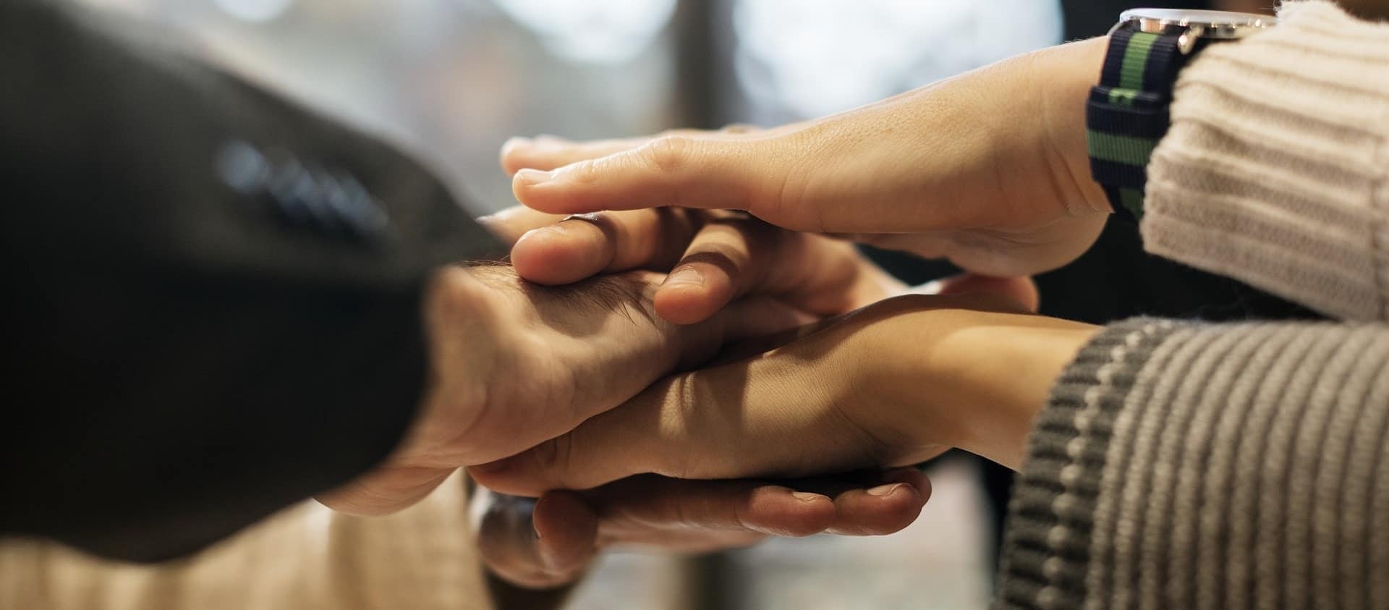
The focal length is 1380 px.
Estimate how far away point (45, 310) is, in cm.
26.8
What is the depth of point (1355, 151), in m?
0.344
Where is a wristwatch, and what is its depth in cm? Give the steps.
Position in the image: (1146, 89)
Edges: (1096, 181), (1191, 11)
Apparent span = √((1191 − 1096)² + (181 − 11)²) = 195 px
Physical span ≈ 5.5 cm
Depth = focal length × physical span / apparent span = 1380 × 5.5 / 195 = 38.9 cm
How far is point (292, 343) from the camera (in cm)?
29.6
